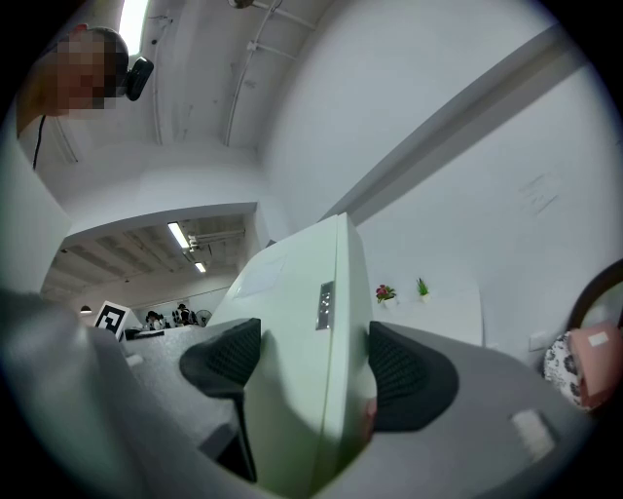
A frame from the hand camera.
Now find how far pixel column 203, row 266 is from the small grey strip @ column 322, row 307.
6.54 m.
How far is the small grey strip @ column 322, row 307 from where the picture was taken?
0.09 m.
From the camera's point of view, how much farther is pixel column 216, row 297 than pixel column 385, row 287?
4.58 m.
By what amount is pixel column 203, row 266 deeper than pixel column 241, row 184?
3.36 m.
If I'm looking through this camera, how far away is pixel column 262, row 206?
1.61 m.
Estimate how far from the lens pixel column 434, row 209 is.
0.60 m.
